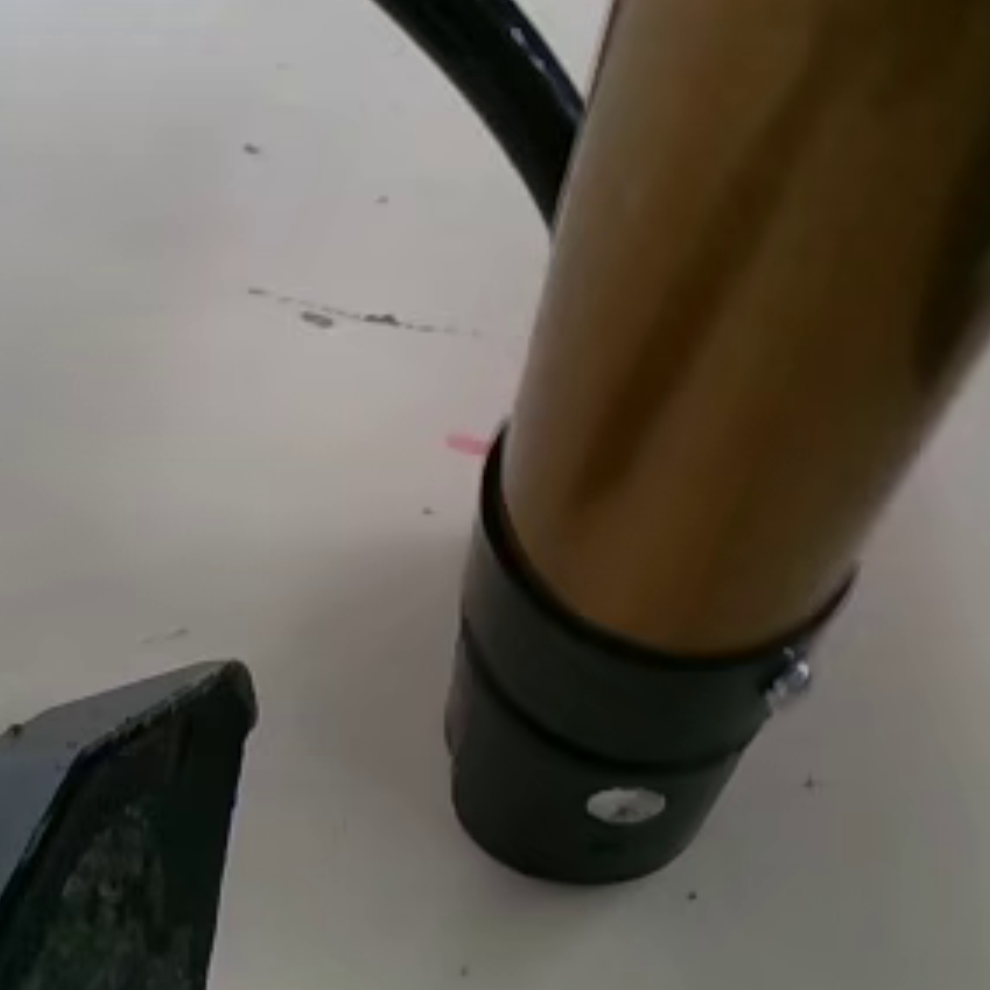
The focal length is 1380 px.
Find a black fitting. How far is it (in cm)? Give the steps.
Position in the image: (596, 743)
Endpoints: (463, 633), (741, 758)
Apparent span = sqrt((741 - 463)^2 + (758 - 633)^2) = 305 px
Real span ≈ 2.4 cm
Distance from the camera = focal length * real span / apparent span = 1380 * 2.4 / 305 = 10.9 cm
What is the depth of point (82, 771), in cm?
7.4
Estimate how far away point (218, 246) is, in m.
0.17
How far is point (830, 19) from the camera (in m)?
0.06
